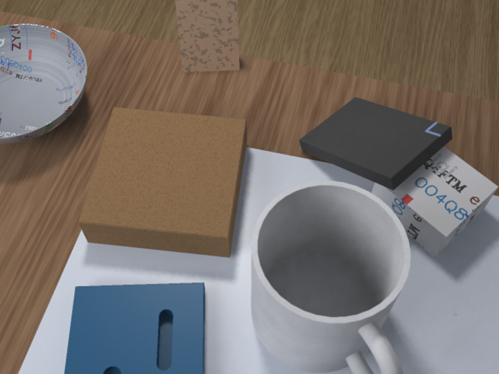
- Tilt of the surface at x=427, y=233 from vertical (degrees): 0
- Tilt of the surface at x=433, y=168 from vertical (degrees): 90
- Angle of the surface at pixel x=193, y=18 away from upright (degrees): 14
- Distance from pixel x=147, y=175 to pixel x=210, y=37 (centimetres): 13.2
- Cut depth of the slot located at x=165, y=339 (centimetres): 0.8
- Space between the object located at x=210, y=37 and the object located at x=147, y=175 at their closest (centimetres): 6.4
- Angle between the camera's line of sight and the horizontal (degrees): 58
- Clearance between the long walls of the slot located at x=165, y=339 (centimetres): 0.9
